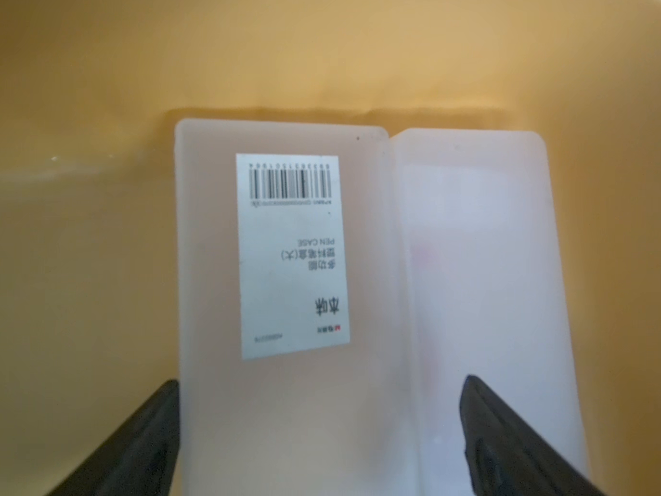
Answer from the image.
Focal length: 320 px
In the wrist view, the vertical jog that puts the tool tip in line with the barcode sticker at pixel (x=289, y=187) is 48 millimetres up.
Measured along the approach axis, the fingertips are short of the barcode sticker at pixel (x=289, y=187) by 28 millimetres.
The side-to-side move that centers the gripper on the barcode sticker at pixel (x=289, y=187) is 10 millimetres to the left.
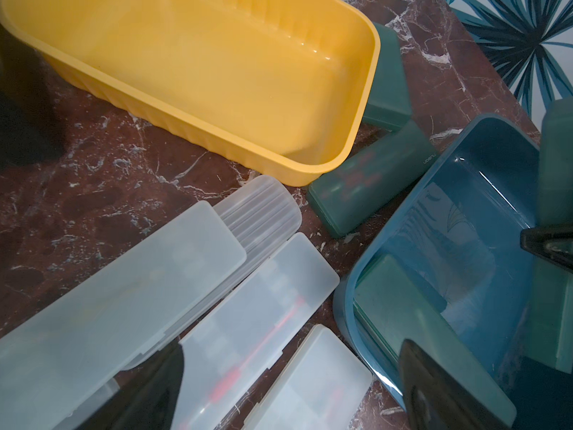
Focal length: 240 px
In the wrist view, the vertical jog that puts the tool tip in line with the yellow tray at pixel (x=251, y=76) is 96 millimetres up.
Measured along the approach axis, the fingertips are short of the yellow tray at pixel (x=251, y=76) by 314 millimetres.
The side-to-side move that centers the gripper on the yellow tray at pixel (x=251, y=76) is 53 millimetres to the left.
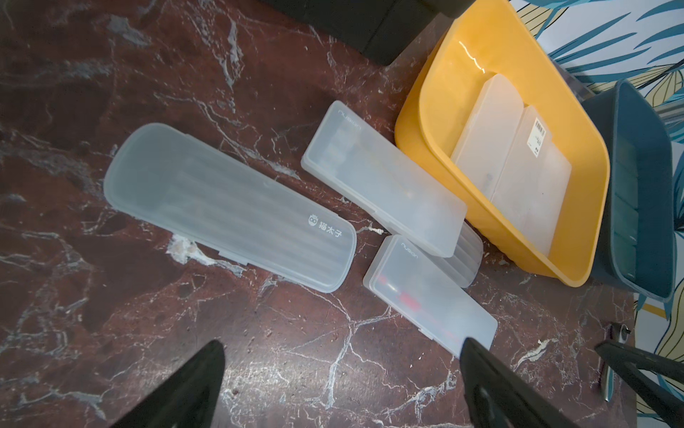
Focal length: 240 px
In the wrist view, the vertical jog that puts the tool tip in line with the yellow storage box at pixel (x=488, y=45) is 135 millimetres up.
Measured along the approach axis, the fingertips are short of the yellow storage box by 358 millimetres.
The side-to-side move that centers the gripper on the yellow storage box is 218 millimetres to the right.
